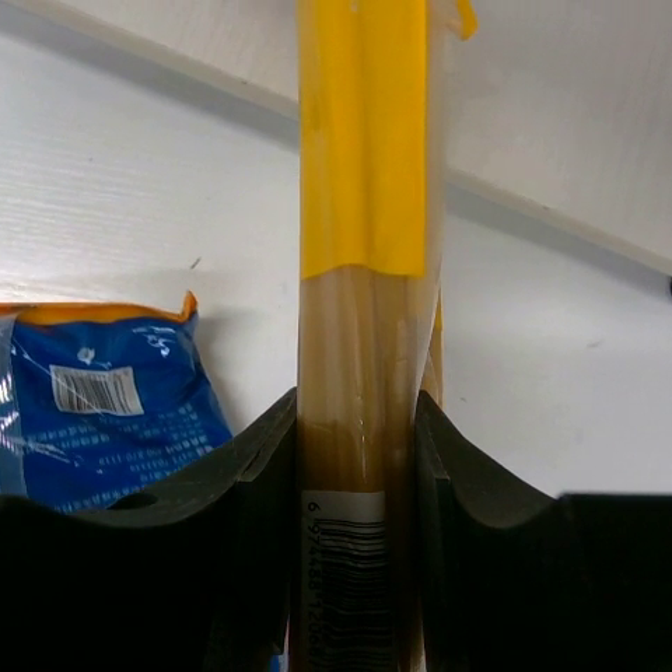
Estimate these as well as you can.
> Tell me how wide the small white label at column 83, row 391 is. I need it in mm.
Probably around 18 mm.
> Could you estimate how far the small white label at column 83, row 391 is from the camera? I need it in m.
About 0.225 m from the camera.
